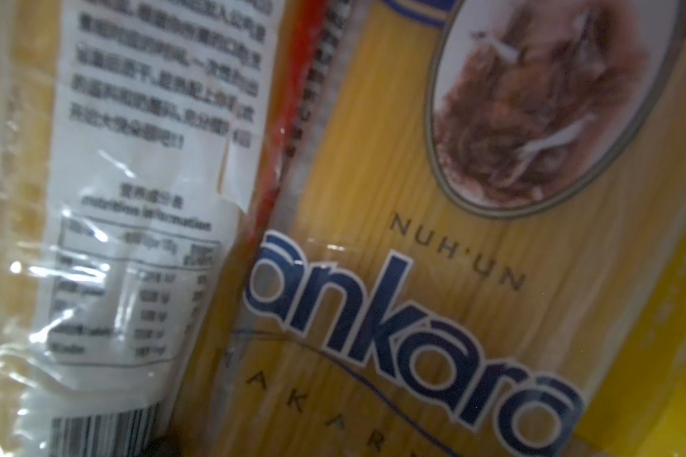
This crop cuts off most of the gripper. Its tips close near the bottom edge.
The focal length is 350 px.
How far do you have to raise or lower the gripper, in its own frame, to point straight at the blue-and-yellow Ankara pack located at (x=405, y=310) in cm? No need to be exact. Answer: up by 5 centimeters
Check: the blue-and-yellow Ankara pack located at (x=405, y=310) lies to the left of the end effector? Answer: no
